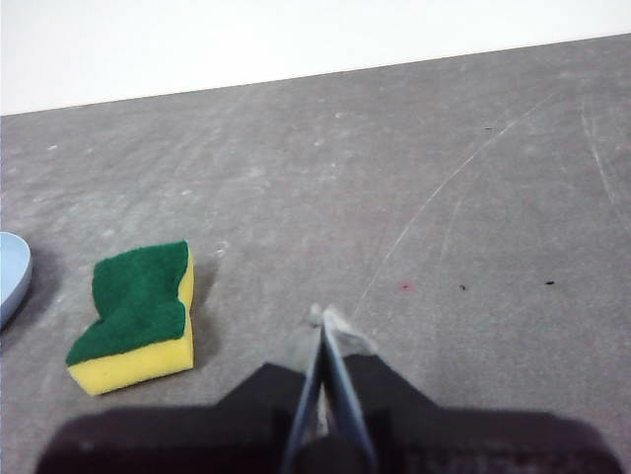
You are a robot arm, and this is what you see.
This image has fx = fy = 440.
Operator: Which is the far one, the spot at <118, 353> or the spot at <278, 362>? Answer in JSON.
Robot: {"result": "spot at <118, 353>"}
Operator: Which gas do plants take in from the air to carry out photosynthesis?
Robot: Plants take in carbon dioxide for photosynthesis.
Operator: what is distance of the spot at <382, 68> to the camera
In millimeters, please. Answer in JSON.
Robot: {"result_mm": 729}
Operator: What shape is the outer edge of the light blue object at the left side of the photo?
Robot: The part of its edge that is in view is curved.
Operator: Does the spot at <244, 151> appear deeper in the image than the sponge at <136, 314>? Answer in JSON.
Robot: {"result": true}
Operator: Which object has the greater depth, the spot at <363, 395> or the spot at <603, 342>? Answer in JSON.
Robot: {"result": "spot at <603, 342>"}
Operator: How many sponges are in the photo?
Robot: Just one.
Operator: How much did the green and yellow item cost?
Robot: Can't tell from the photo.
